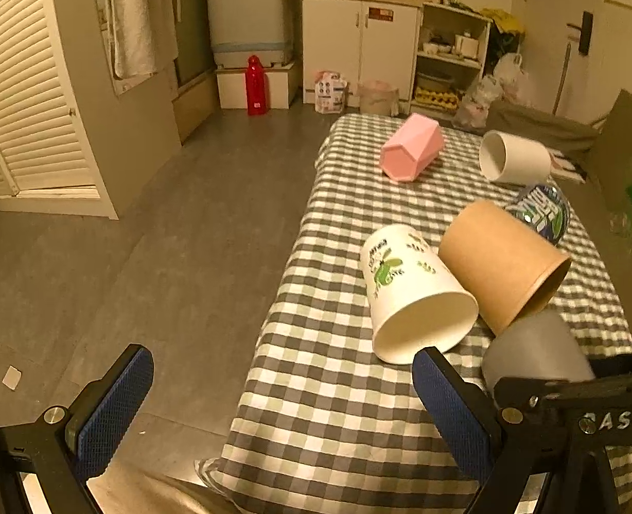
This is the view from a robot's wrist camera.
In the real scene, the grey tiled floor at (x=98, y=267) and the white cabinet at (x=361, y=45) are separated by 178.7 cm, point to point.
The distance between the lens and pixel (x=337, y=134) is 44.2 cm.
The grey tiled floor at (x=98, y=267) is at a depth of 88.4 cm.
By my estimate, the white cabinet at (x=361, y=45) is 157.6 cm from the camera.
By my estimate, pixel (x=507, y=418) is 6.6 cm from the camera.
From where the picture was taken, pixel (x=454, y=160) is about 41.8 cm away.
Pixel (x=396, y=504) appears at a camera distance of 13.4 cm.
